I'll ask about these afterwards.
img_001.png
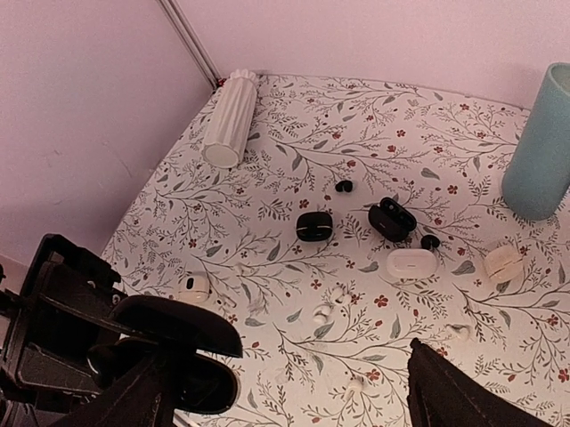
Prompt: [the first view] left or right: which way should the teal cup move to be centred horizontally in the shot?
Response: Left.

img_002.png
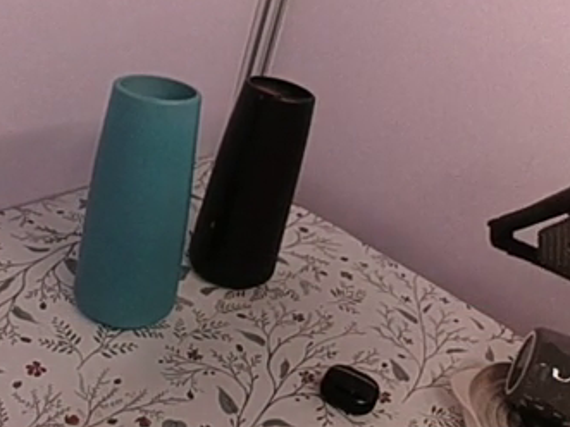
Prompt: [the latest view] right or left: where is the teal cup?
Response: Left.

